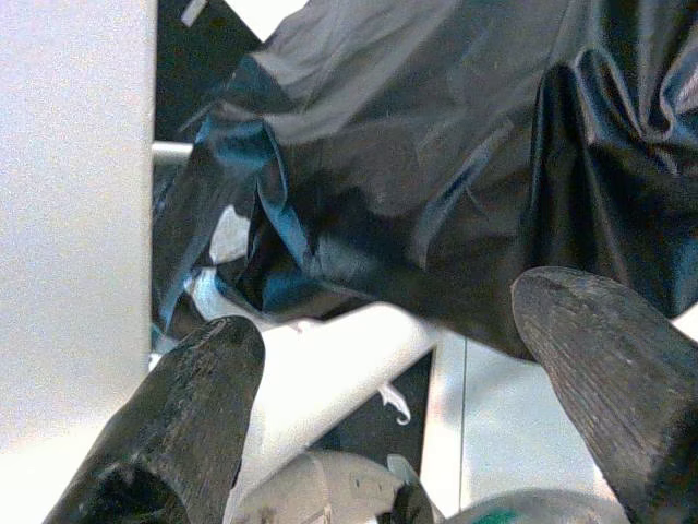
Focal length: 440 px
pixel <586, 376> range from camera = 7.5 centimeters
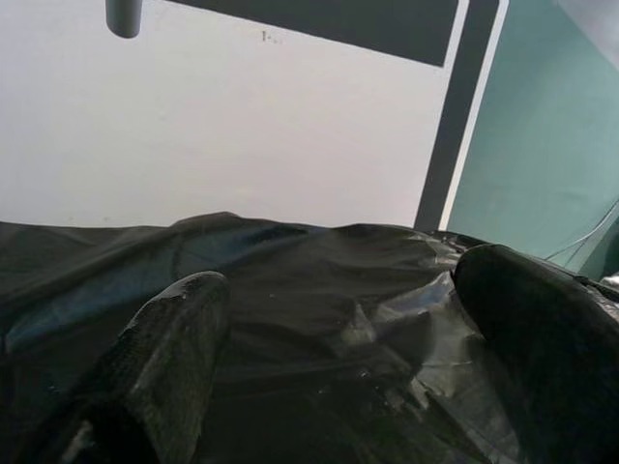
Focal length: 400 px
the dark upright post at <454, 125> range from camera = 65.1 centimeters
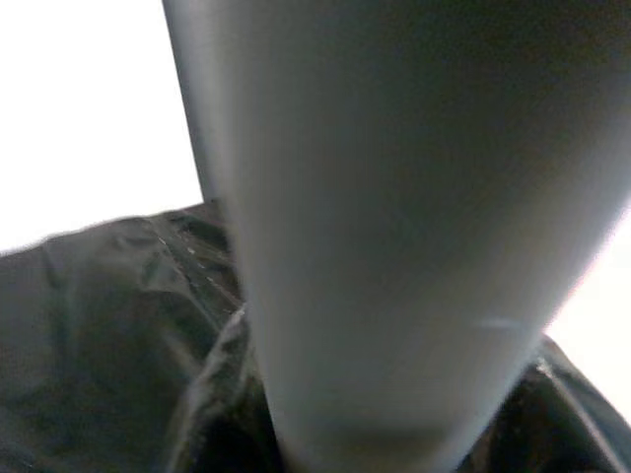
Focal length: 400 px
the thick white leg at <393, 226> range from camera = 4.7 centimeters
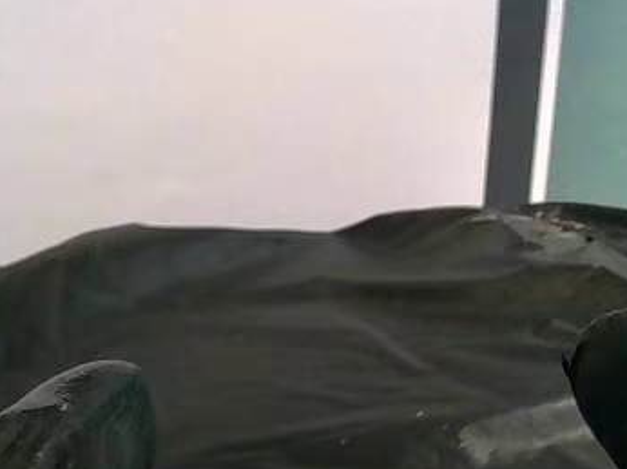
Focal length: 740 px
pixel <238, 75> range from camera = 58.1 centimeters
